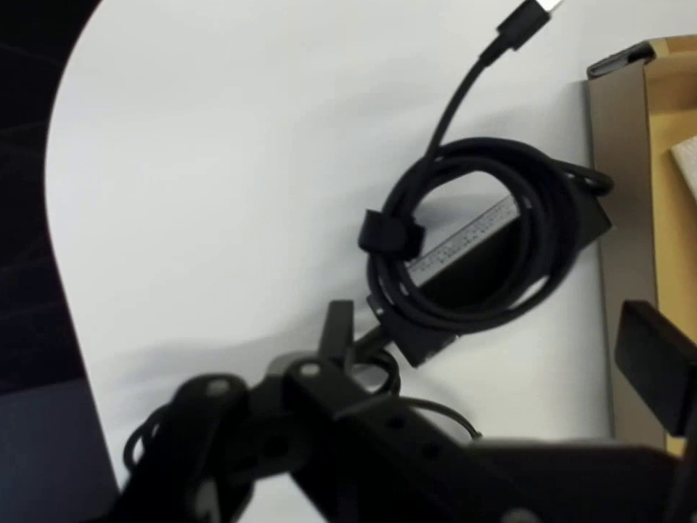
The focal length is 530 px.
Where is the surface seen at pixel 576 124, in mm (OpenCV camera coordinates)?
(119, -71, 270)

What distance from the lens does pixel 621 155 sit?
0.796ft

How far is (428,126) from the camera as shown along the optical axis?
0.897 ft

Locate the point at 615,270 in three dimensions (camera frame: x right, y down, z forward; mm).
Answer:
(135, 5, 261)

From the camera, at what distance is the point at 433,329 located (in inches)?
8.71

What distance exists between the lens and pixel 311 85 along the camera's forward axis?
0.882ft

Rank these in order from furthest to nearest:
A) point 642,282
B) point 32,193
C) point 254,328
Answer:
point 32,193, point 254,328, point 642,282

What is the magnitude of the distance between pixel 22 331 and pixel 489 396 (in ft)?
3.194

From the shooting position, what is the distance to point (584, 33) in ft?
0.891

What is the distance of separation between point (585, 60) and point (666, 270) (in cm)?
11.9

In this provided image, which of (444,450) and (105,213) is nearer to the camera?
(444,450)

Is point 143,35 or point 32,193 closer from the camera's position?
point 143,35

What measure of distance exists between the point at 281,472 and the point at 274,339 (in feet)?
0.550

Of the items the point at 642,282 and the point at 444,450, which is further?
the point at 642,282

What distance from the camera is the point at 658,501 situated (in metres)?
0.080

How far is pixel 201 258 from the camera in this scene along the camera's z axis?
0.905ft

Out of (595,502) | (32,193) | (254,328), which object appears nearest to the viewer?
(595,502)

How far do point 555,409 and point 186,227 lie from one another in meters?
0.220

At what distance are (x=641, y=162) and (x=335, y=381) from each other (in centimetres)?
18.9

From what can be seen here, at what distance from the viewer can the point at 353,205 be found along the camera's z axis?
0.276 meters

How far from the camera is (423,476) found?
0.079 metres

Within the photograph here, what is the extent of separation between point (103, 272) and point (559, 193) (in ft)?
0.716

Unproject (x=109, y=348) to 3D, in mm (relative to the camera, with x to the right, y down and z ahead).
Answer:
(-120, 44, 278)
